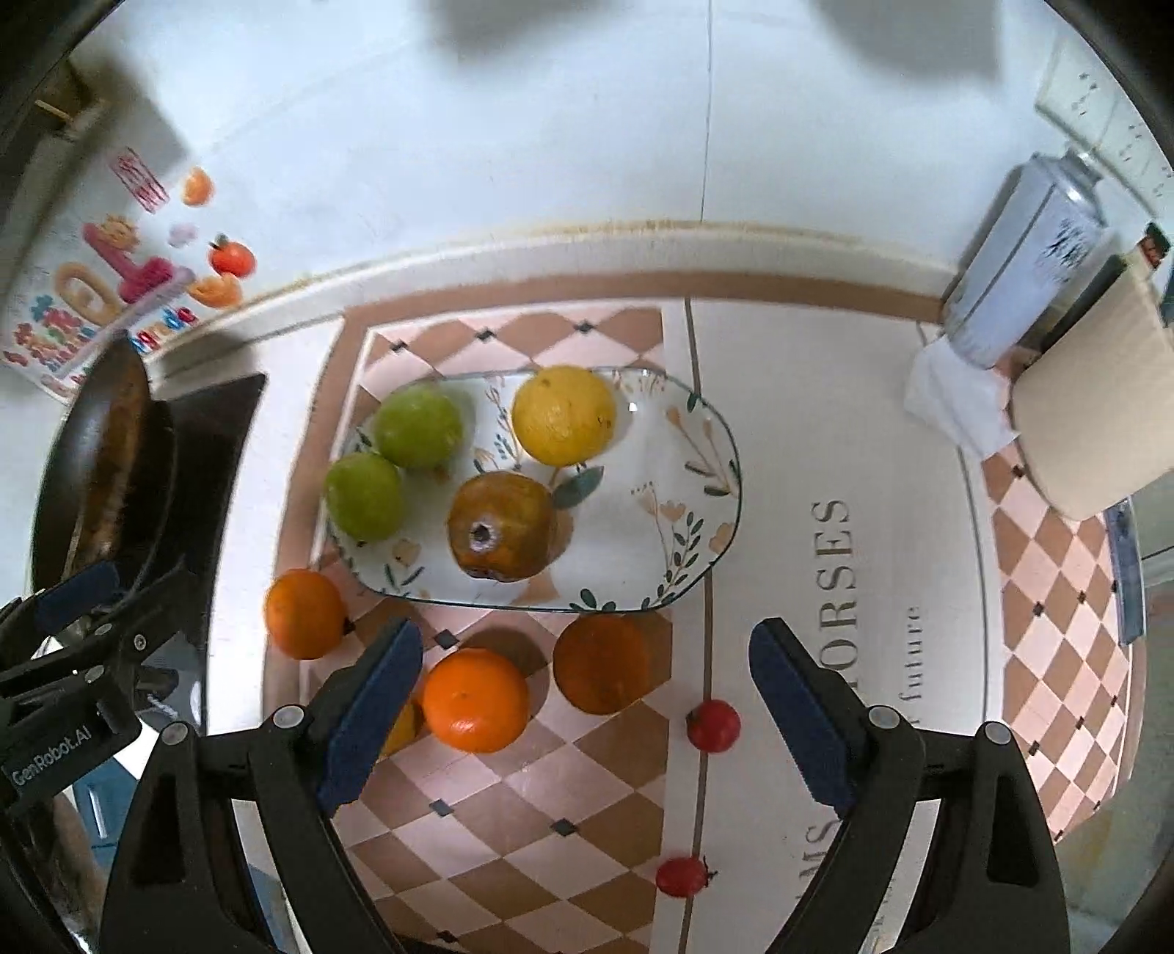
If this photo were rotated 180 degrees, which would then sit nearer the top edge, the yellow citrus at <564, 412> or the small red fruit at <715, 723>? the small red fruit
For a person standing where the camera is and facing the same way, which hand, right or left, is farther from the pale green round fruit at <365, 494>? right
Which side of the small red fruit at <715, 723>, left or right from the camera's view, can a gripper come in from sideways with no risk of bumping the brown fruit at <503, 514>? right
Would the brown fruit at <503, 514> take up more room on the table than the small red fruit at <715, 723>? yes
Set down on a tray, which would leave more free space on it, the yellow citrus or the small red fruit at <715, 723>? the small red fruit
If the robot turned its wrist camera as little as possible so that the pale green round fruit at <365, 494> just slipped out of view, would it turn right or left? right
